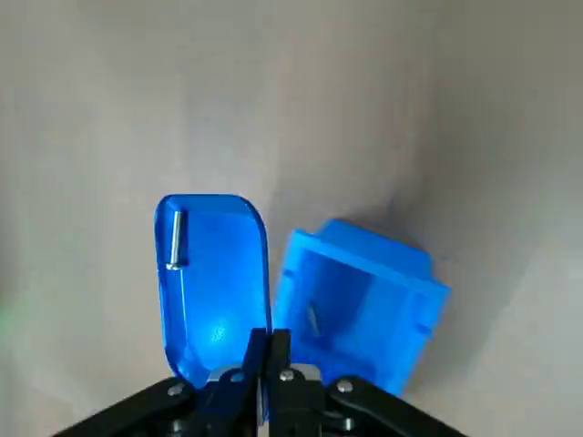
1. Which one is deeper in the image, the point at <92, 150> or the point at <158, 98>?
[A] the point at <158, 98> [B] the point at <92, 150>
[B]
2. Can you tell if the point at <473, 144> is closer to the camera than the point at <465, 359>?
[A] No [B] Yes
[B]
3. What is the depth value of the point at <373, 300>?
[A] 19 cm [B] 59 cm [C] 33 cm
[C]
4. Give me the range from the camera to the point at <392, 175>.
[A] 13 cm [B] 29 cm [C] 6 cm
[B]
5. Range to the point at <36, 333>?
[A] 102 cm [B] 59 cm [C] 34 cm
[B]
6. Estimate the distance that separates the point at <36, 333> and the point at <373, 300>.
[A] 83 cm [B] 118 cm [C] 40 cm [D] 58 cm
[D]
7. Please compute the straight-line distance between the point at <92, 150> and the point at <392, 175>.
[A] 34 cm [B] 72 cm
[A]
